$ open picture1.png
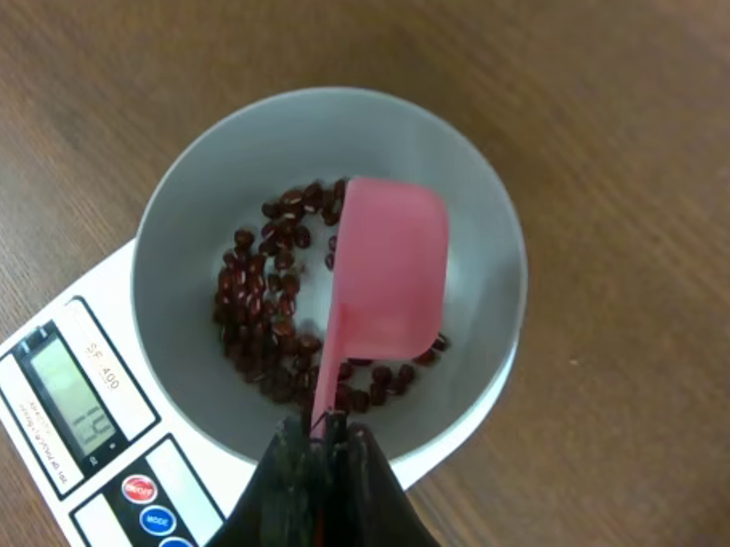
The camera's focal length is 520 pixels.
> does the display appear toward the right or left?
left
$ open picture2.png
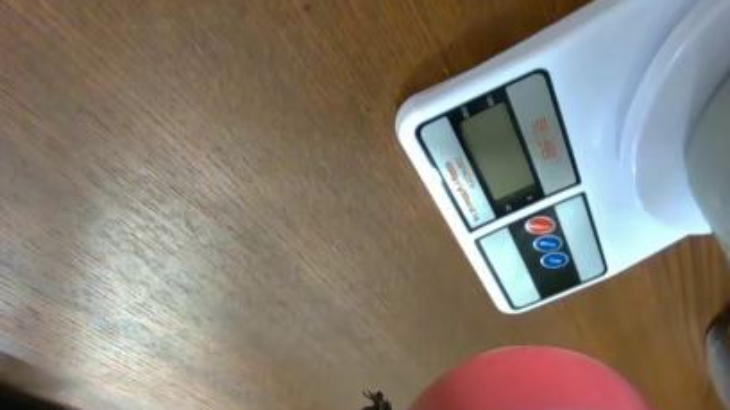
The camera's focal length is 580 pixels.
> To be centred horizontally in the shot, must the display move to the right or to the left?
left
